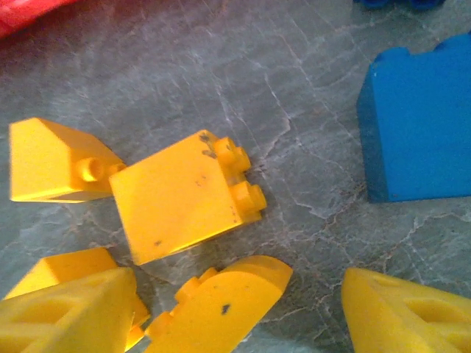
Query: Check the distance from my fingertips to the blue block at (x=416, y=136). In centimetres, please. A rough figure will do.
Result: 7 cm.
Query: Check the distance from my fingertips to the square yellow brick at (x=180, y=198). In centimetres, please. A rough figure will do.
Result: 3 cm.
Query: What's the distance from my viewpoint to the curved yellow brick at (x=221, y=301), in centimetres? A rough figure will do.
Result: 8 cm.
